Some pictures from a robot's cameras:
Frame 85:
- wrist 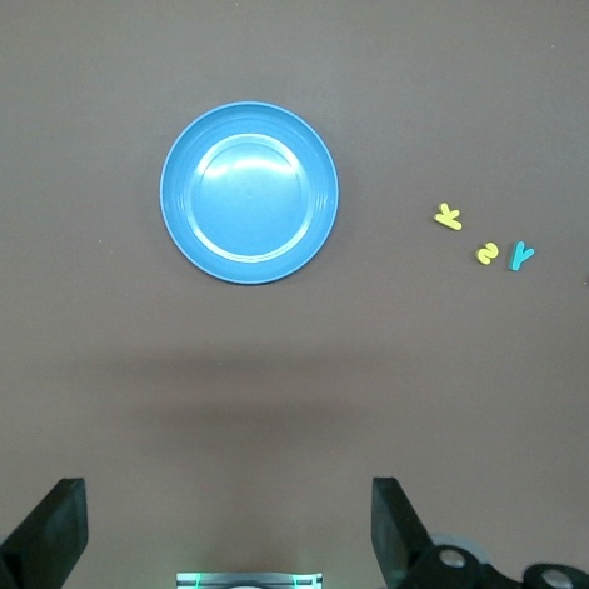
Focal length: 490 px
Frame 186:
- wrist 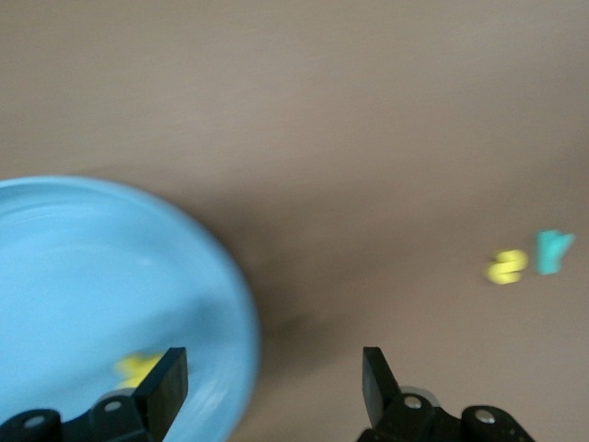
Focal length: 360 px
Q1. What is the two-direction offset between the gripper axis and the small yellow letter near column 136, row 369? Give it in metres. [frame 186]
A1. 0.087 m left / 0.029 m down

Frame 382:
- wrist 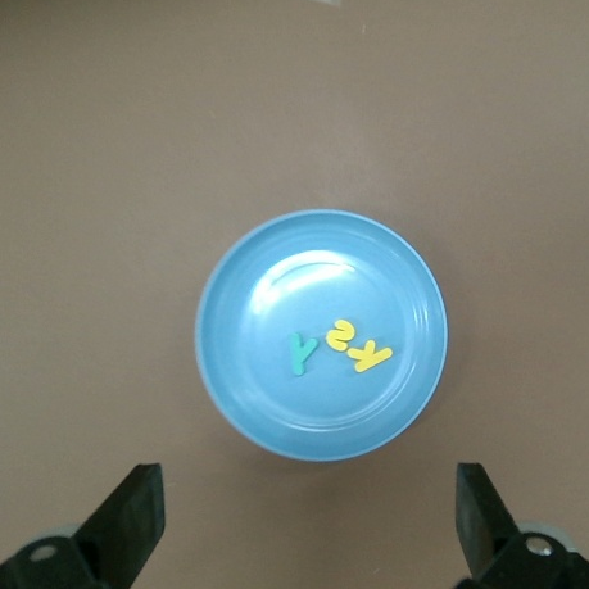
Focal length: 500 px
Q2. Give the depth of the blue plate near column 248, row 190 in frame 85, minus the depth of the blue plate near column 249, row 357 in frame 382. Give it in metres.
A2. 0.149 m

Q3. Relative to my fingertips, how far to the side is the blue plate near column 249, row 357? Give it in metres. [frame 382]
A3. 0.065 m left

